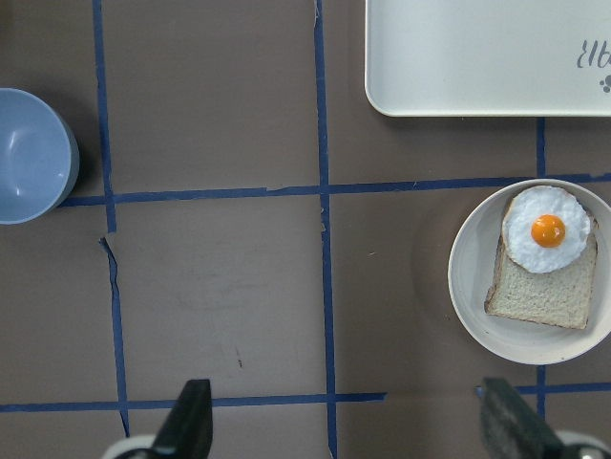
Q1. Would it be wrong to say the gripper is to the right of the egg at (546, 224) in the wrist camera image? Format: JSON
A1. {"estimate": "yes"}

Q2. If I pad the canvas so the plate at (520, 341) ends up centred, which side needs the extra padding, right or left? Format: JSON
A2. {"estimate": "right"}

